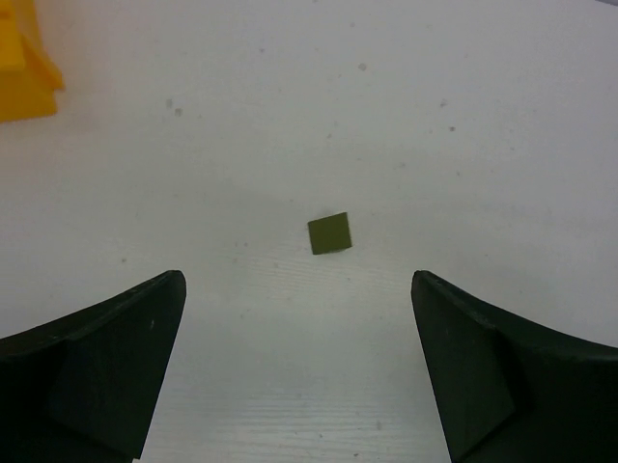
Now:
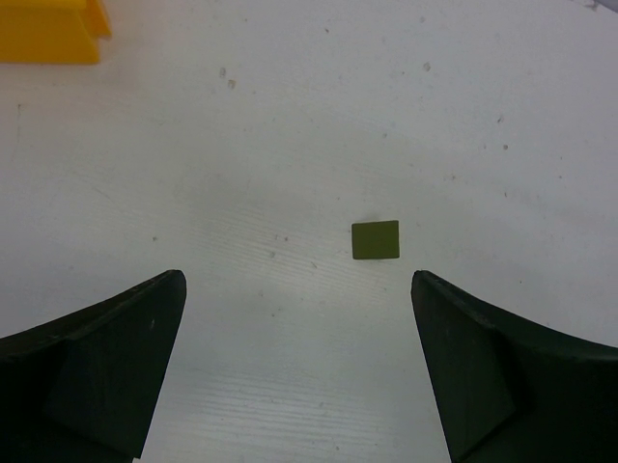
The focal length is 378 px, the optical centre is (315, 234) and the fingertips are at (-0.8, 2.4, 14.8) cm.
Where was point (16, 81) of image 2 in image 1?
out of view
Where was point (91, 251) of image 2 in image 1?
[66, 279]
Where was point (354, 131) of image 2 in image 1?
[299, 137]
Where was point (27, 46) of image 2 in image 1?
out of view
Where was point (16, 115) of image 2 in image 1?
out of view
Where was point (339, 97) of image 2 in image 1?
[281, 108]
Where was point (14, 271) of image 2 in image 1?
out of view
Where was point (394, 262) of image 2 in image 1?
[351, 251]
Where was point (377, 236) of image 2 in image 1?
[331, 230]
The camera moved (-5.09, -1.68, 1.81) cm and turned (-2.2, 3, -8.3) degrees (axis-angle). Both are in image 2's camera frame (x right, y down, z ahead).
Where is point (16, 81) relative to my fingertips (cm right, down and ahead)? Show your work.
Same point in image 1: out of view, so can't triangulate
Depth: about 24.8 cm
Right of the camera: about -19.9 cm
Down from the camera: about -10.2 cm
From the fingertips = (right, down, depth) - fingertips = (-19.9, -10.2, 24.8) - (-0.8, 2.4, 14.8) = (-19.1, -12.6, 10.0) cm
Between the fingers? no
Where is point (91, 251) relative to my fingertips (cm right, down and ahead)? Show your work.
Same point in image 1: (66, 279)
Lens distortion: small
Without the rotation = (66, 279) rotated by (2.2, -3, 8.3) degrees = (34, 227)
Shift in x = 34 - 91 = -57 px
Pixels from centre = 34 - 315 = -281 px
Depth = (focal length * move right - pixels from centre * move ahead) / shift = (378 * (-5.09) - (-281) * 1.81) / (-57) = (-1924.02 - (-508.61)) / (-57) = -1415.41 / (-57) = 24.8 cm
Right of the camera: about -14.9 cm
Down from the camera: about 1.1 cm
From the fingertips = (right, down, depth) - fingertips = (-14.9, 1.1, 24.8) - (-0.8, 2.4, 14.8) = (-14.1, -1.3, 10.0) cm
Between the fingers? no
